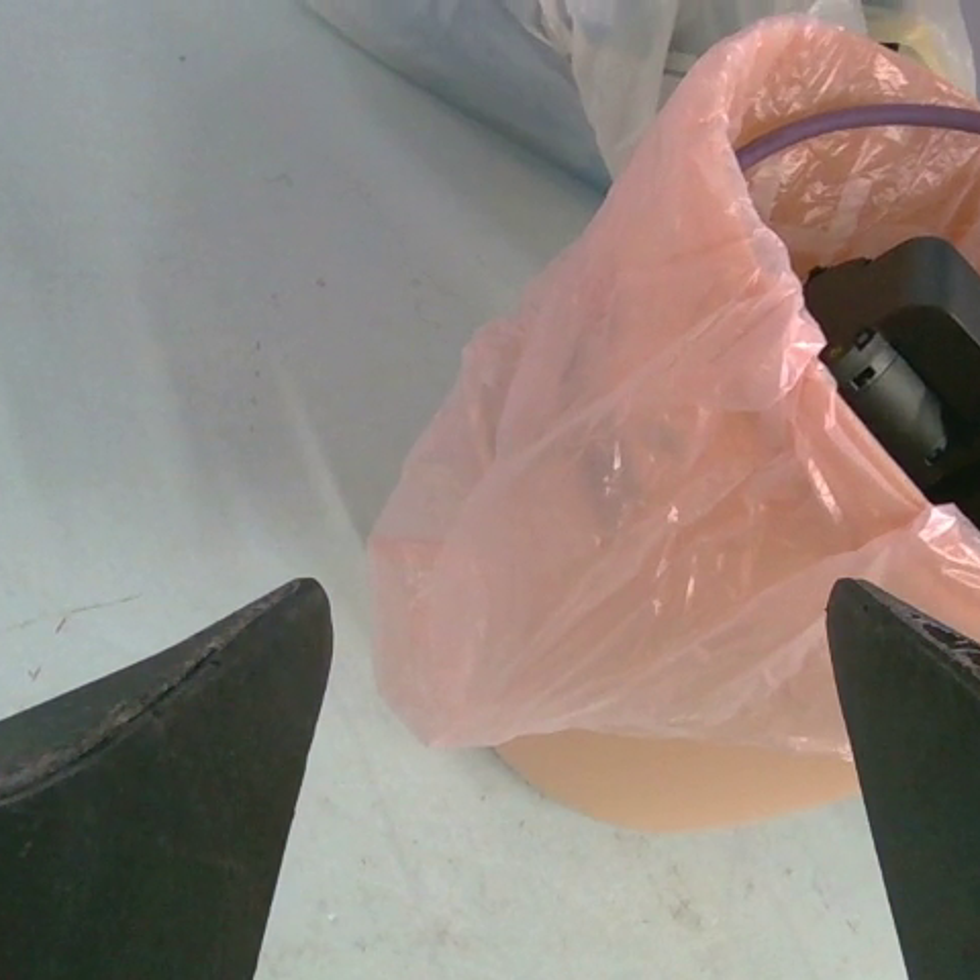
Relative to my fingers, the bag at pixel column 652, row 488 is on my right.
